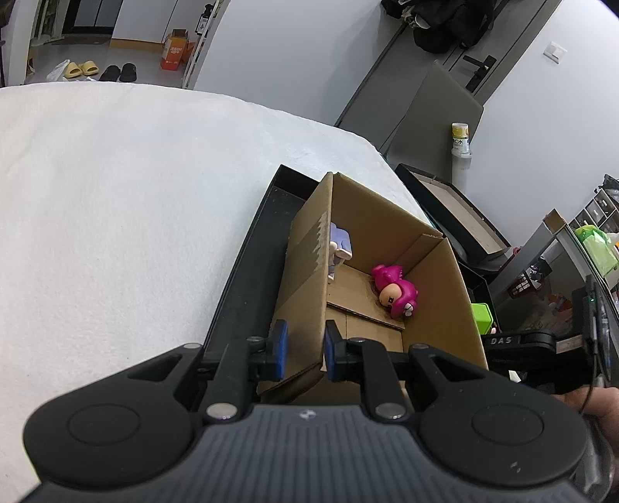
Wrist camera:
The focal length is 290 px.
Pick the nearer of the black tray seen at x=248, y=271 and the point at x=317, y=267.
=> the point at x=317, y=267
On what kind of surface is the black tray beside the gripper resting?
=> A white cloth-like covering
Estimate the real-world distance between the pale canister seen at x=460, y=139 and the black tray seen at x=248, y=271.
=> around 92.9 centimetres
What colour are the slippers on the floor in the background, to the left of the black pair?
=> Yellow
Tell me the distance between the point at x=317, y=267 and the point at x=361, y=36.
=> around 161.3 centimetres
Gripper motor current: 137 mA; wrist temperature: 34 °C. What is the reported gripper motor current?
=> The gripper motor current is 137 mA.
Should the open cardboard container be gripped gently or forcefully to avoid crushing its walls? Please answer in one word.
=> Gently
Estimate the real-world distance between the cardboard box seen at x=433, y=305 and the white bed cover seen at x=116, y=212.
=> around 33.1 centimetres
